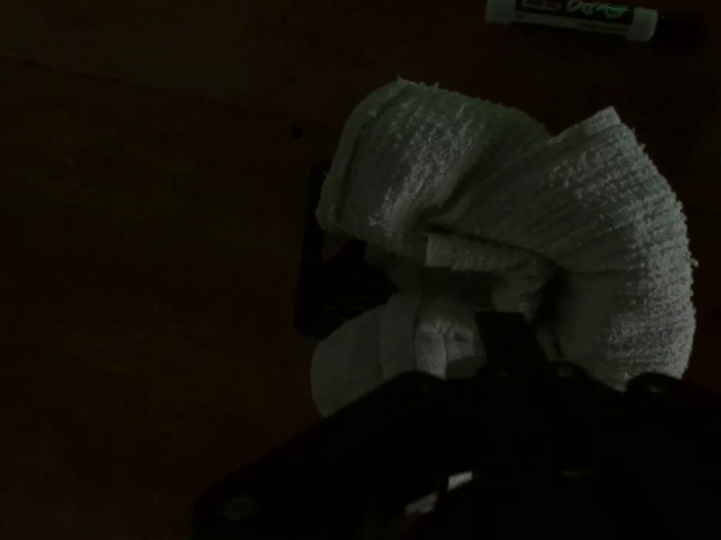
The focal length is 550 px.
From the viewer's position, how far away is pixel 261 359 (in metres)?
0.44

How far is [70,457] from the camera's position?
0.52 metres

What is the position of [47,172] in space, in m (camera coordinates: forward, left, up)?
(0.435, 0.235, 0.074)

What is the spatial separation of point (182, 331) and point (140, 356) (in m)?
0.05

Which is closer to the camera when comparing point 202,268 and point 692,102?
point 692,102

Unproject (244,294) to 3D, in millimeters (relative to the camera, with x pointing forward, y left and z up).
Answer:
(423, 87, -18)

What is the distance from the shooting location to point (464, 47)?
0.33 m

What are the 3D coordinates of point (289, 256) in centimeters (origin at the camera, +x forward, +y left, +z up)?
(40.4, 5.1, 1.0)

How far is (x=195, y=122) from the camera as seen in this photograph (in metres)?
0.39

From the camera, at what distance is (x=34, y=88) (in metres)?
0.42

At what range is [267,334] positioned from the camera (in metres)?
0.43

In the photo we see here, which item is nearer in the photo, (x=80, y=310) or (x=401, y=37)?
(x=401, y=37)

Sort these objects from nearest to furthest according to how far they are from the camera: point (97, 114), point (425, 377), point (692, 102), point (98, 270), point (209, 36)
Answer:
point (425, 377)
point (692, 102)
point (209, 36)
point (97, 114)
point (98, 270)

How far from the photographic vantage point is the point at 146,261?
1.431ft

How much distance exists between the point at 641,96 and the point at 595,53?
3.7cm

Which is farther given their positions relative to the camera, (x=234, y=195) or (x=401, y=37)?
(x=234, y=195)

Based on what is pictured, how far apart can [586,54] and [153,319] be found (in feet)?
1.20

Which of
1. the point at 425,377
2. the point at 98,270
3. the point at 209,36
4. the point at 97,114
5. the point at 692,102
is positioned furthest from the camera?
the point at 98,270

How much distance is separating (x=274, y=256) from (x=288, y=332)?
6.0 centimetres

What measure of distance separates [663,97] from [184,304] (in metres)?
0.36

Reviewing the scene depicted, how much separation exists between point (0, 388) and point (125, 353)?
13.9cm

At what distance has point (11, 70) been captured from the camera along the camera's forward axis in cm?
41.8

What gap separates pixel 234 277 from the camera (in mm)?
421
